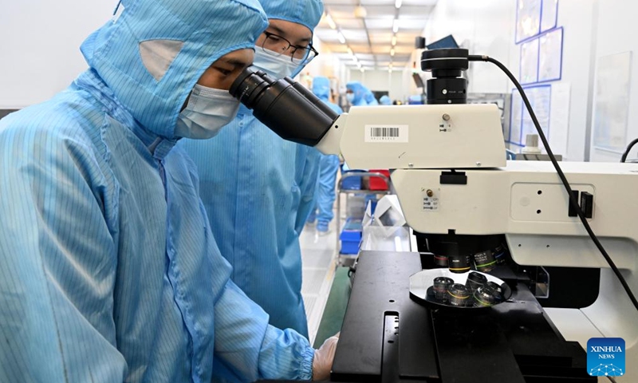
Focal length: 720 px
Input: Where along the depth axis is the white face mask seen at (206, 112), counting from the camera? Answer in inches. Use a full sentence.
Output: The distance between the lens and the white face mask seen at (206, 112) is 47.1 in.
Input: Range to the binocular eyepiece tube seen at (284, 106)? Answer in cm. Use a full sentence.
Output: The camera is separated from the binocular eyepiece tube seen at (284, 106) by 116.1 cm.
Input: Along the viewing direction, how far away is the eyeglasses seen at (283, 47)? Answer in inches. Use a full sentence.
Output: The range from the camera to the eyeglasses seen at (283, 47) is 63.3 in.
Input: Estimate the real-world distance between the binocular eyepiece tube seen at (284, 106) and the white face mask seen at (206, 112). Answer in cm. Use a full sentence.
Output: The distance from the binocular eyepiece tube seen at (284, 106) to the white face mask seen at (206, 112) is 13.6 cm.
